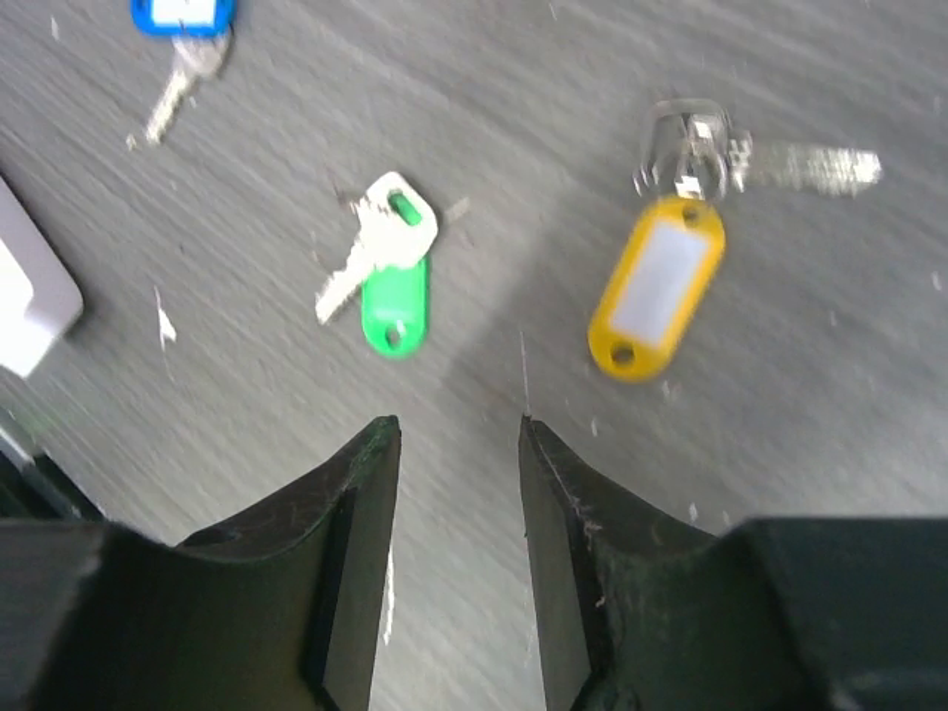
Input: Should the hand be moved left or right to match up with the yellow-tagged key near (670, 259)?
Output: I'm going with right.
